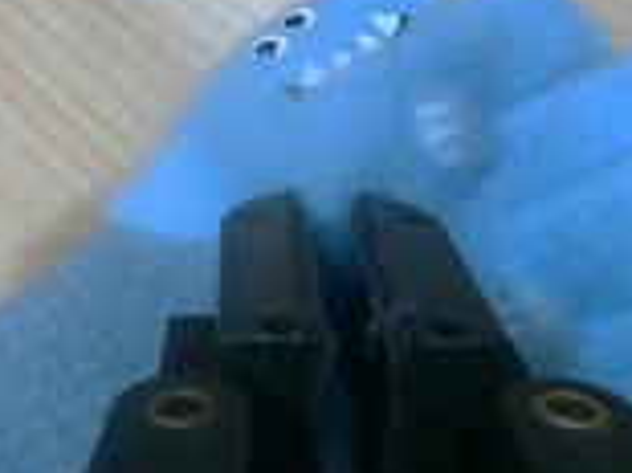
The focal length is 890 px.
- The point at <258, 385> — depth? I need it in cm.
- Approximately 7.5 cm.
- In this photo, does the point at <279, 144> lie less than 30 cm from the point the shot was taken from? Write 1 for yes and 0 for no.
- 1
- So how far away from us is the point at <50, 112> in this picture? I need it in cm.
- Approximately 15.5 cm.
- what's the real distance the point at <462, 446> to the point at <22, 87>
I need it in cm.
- Approximately 11.3 cm.
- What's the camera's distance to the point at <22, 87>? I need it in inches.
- Approximately 6.2 in.
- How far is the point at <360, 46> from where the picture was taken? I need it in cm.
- Approximately 11.6 cm.
